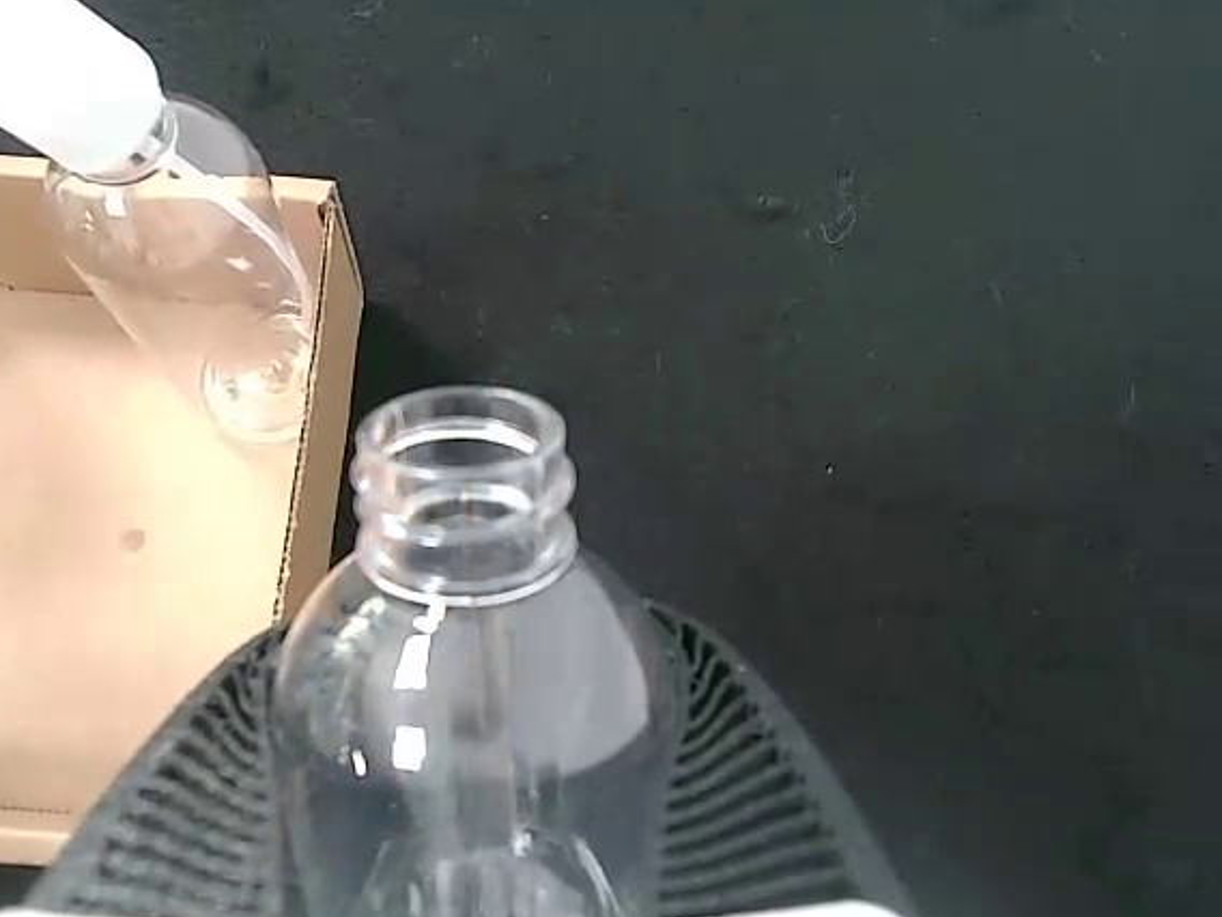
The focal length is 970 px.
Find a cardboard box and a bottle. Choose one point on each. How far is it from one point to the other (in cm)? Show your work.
Cardboard box: at (95, 547), depth ≈ 25.3 cm
Bottle: at (474, 720), depth ≈ 10.0 cm
Offset in the image plane ≈ 10.5 cm
Depth offset = 25.3 − 10.0 = 15.3 cm
Straight-line distance = √(offset in the image plane² + depth offset²) = √(10.5² + 15.3²) = 18.6 cm
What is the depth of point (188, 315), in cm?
20.1
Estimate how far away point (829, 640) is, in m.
0.24
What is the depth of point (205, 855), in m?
0.09
